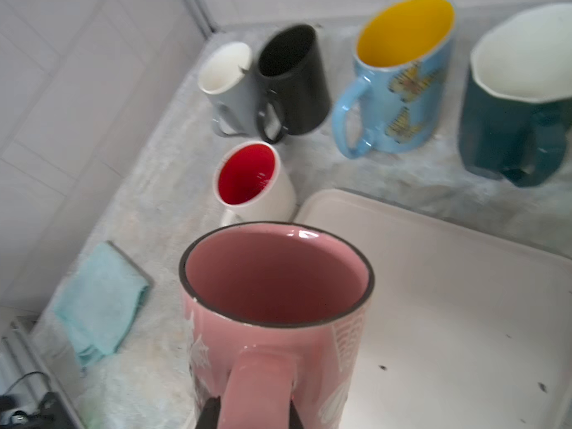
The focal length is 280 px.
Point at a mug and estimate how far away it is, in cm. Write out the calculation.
Location: (404, 44)
Opposite edges: (355, 70), (442, 86)
Span in pixels = sqrt((442 - 355)**2 + (86 - 70)**2) = 88 px
Real span ~ 8.5 cm
Depth = focal length * real span / span in pixels = 280 * 8.5 / 88 = 27.0 cm
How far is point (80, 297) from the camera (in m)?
0.485
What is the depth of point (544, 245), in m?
0.253
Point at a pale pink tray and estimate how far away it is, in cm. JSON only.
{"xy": [484, 318], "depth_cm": 25.2}
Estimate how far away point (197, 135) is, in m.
0.522
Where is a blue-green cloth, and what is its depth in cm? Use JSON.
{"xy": [104, 294], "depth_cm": 46.5}
